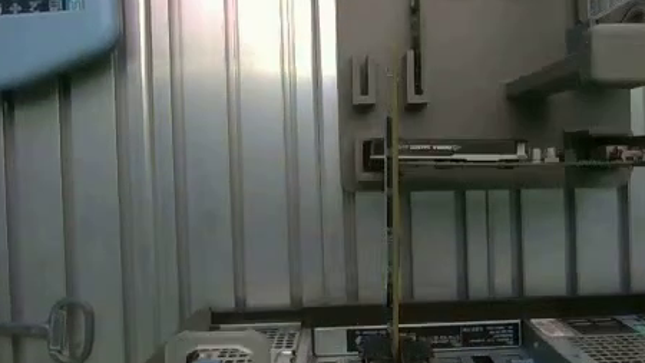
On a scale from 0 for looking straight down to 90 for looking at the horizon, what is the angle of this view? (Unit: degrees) 2
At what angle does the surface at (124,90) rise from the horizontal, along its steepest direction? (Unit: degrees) 0
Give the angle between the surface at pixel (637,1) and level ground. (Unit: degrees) 90
